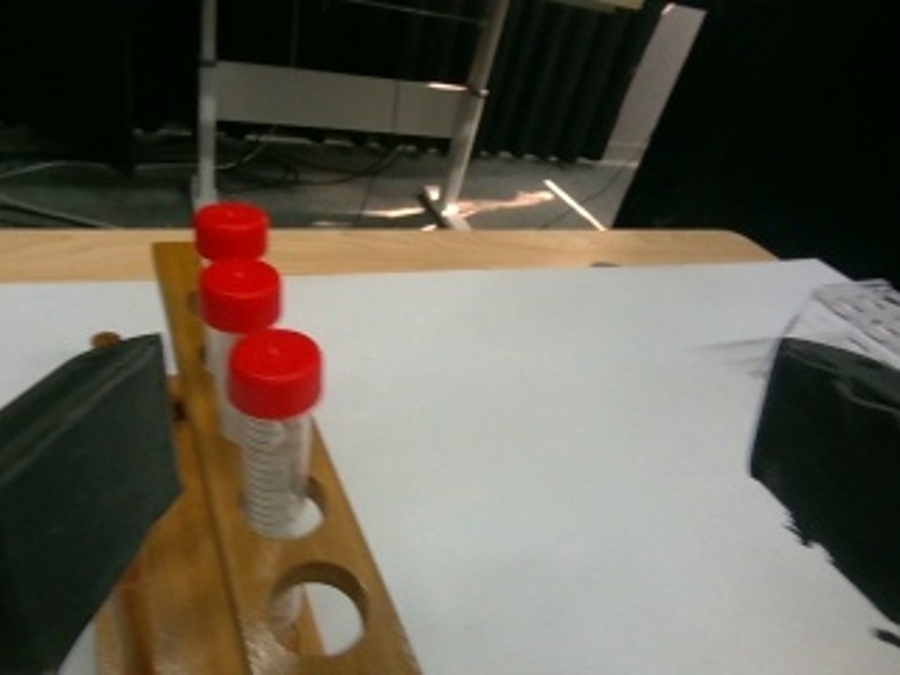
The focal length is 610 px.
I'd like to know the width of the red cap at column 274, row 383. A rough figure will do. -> About 0.02 m.
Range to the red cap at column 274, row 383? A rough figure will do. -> Approximately 0.13 m.
